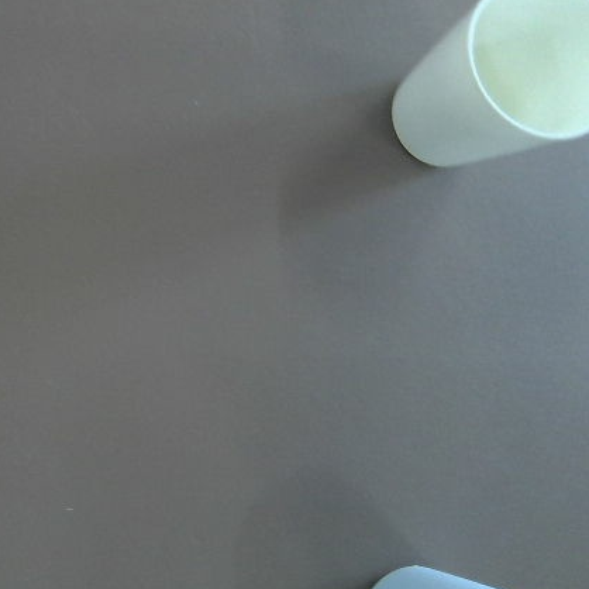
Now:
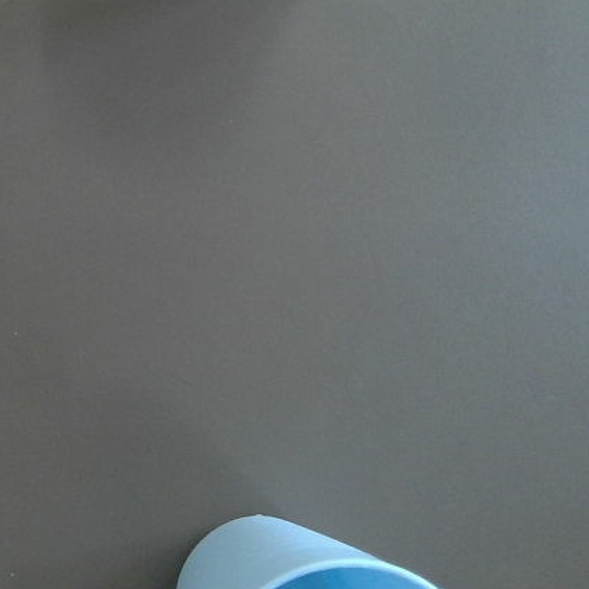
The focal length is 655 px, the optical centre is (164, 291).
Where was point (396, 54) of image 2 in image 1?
[514, 240]
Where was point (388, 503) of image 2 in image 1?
[498, 561]
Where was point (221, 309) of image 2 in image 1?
[393, 419]
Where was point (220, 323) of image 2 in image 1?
[392, 429]
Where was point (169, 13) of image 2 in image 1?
[364, 205]
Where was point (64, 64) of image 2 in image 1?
[293, 239]
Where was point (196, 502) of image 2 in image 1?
[372, 556]
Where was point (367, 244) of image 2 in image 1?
[490, 376]
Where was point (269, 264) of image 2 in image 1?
[426, 388]
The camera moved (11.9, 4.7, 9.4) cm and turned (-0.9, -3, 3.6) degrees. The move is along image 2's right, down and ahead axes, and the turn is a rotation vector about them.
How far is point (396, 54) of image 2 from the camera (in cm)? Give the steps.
Match in image 1: (514, 240)
Lens distortion: small
With the camera's turn undone = (514, 240) rotated by (0.9, 3, -3.6) degrees = (556, 204)
Parallax in x = 556 - 396 = 160 px
Pixels from centre = 556 - 164 = 392 px
Depth = (focal length · move right - pixels from centre · move ahead) / parallax = (655 · 11.9 - 392 · 9.4) / 160 = (7794.5 - 3684.8) / 160 = 4109.7 / 160 = 25.7 cm
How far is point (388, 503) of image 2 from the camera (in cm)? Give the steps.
Match in image 1: (498, 561)
Lens distortion: small
With the camera's turn undone = (498, 561) rotated by (0.9, 3, -3.6) degrees = (557, 534)
Parallax in x = 557 - 388 = 169 px
Pixels from centre = 557 - 164 = 393 px
Depth = (focal length · move right - pixels from centre · move ahead) / parallax = (655 · 11.9 - 393 · 9.4) / 169 = (7794.5 - 3694.2) / 169 = 4100.3 / 169 = 24.3 cm
